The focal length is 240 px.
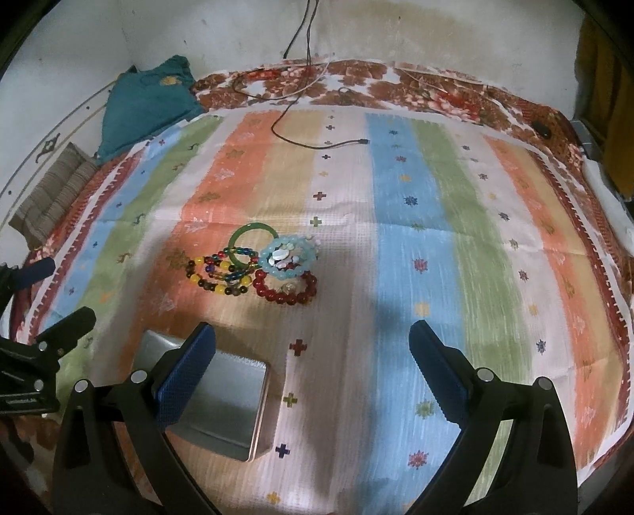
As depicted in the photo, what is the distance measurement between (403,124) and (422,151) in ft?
0.401

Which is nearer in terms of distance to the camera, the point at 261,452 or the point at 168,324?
the point at 261,452

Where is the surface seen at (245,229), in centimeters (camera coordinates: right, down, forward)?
(-10.2, -4.2, 34.0)

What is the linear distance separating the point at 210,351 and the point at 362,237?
0.827 ft

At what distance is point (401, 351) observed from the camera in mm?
235

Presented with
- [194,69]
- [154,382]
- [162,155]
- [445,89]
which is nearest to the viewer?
[154,382]

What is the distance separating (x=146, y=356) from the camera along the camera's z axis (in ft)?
0.609

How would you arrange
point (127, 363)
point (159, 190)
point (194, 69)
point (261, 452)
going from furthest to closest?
point (194, 69)
point (159, 190)
point (127, 363)
point (261, 452)

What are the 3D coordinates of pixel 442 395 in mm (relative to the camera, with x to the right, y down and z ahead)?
(47, 50, 71)

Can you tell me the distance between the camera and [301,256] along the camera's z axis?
1.012 feet

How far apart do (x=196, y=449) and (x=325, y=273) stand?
26.0 cm

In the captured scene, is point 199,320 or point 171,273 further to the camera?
point 171,273

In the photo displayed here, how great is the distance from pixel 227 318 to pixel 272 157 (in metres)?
0.315

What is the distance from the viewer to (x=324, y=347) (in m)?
0.245

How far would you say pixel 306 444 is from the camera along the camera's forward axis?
0.186m

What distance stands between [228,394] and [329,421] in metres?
0.102

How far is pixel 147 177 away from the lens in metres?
0.450

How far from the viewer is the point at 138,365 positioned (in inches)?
6.94

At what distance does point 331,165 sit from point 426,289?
0.877 feet

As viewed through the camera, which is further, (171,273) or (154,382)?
(171,273)

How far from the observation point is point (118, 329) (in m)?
0.250

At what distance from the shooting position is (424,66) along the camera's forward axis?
0.626m

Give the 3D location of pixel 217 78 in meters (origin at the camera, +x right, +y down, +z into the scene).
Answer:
(-0.395, -0.722, 0.716)
